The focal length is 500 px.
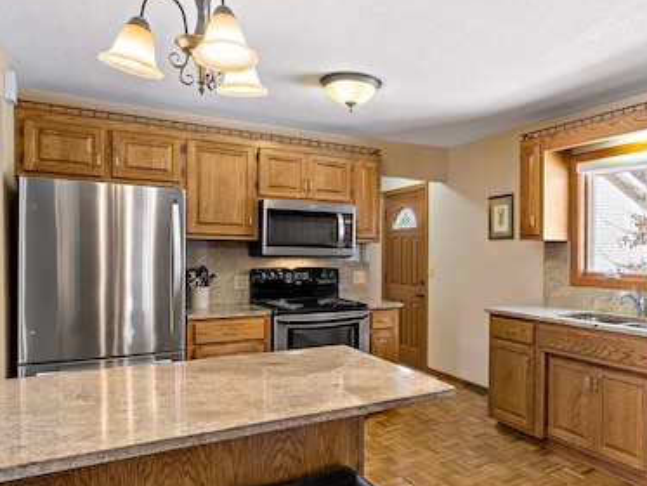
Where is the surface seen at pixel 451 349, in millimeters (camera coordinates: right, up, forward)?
(1311, -1086, 4896)

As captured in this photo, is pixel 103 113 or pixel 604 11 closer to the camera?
pixel 604 11

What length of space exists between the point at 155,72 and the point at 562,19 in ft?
5.67

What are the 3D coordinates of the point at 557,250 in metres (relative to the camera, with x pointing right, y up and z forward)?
(1.82, -0.06, 3.64)

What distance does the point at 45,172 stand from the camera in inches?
142

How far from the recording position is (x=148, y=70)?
1.75 meters

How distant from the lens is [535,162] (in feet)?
11.6

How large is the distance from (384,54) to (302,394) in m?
1.99

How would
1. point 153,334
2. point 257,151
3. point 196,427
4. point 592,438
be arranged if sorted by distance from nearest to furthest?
1. point 196,427
2. point 592,438
3. point 153,334
4. point 257,151

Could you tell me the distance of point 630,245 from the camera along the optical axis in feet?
10.4

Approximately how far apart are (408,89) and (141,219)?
1.89 m

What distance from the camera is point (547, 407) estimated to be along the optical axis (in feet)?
10.2

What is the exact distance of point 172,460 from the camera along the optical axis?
151 cm

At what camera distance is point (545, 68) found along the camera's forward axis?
276cm

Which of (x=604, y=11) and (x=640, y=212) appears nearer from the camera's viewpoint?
(x=604, y=11)

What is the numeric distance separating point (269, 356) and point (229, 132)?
2.44 meters

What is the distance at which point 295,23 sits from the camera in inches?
98.2

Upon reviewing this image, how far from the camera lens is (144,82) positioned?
3488 mm

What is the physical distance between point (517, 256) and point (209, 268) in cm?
253

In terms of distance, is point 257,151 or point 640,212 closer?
point 640,212

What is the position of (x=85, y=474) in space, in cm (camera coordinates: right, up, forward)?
(-61, -61, 143)

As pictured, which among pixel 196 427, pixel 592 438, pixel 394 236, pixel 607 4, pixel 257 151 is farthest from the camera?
pixel 394 236

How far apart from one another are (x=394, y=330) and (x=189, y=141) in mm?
2187
